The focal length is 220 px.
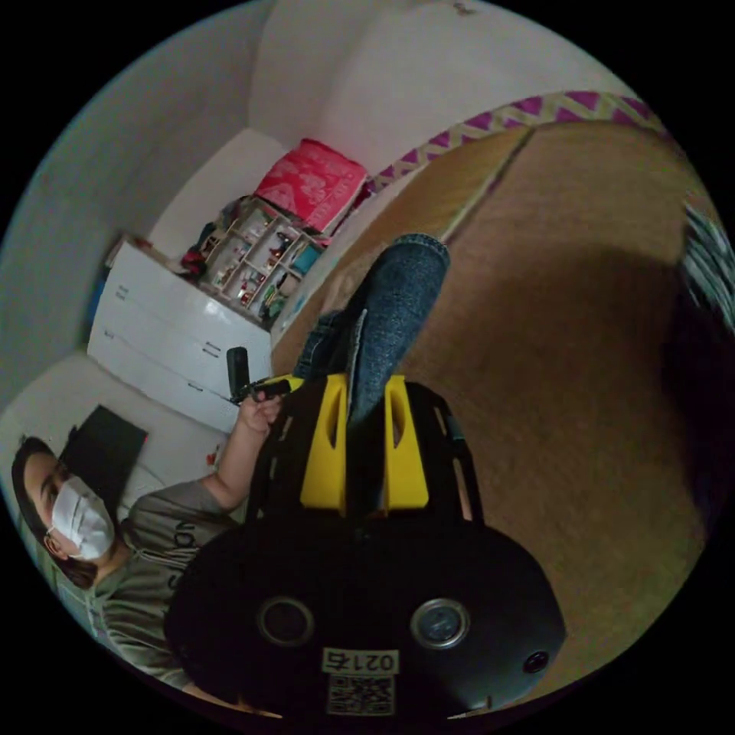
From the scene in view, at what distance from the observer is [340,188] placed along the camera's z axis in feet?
7.42

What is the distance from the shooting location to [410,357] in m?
0.44

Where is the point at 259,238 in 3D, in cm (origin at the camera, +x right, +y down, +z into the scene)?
(-160.8, -193.6, 254.8)

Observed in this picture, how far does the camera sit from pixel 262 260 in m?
2.73

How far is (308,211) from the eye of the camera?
7.595 ft

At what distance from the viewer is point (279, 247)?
2.72 meters

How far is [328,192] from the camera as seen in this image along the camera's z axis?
2.25 metres

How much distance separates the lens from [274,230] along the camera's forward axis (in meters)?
2.59

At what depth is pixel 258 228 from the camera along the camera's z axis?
2.49 metres

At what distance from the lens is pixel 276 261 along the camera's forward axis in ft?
9.07
